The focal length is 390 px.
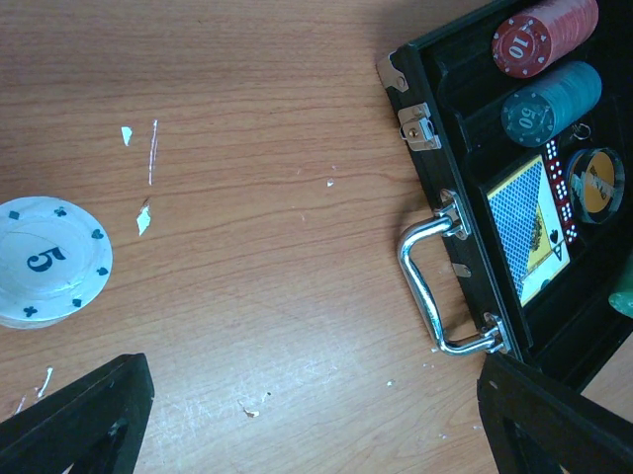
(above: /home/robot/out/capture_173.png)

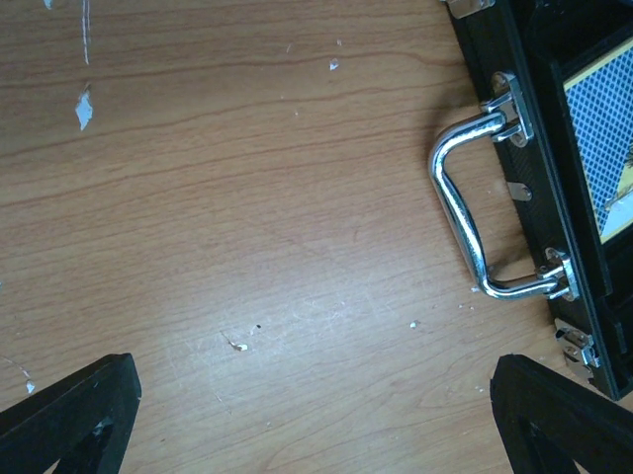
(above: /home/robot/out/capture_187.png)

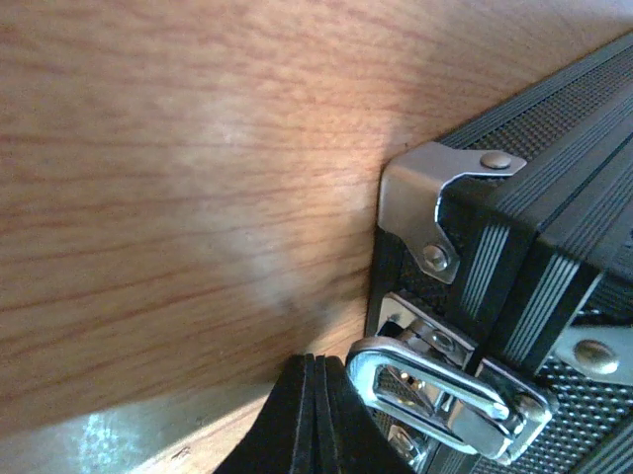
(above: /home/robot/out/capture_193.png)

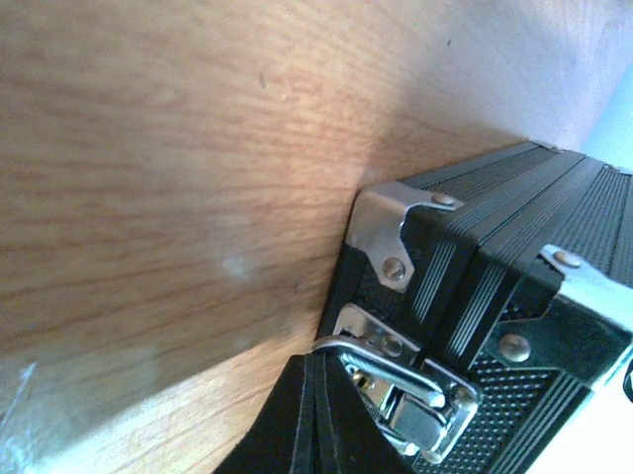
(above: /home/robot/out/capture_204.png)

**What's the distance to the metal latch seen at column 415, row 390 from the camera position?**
approx. 9.1 cm

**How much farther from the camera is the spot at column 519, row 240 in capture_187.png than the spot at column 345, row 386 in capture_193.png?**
14.8 cm

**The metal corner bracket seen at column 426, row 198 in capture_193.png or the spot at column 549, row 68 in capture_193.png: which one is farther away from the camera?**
the spot at column 549, row 68 in capture_193.png

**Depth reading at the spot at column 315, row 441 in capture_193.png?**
approx. 6.7 cm

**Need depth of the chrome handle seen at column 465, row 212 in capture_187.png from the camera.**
approx. 19.4 cm

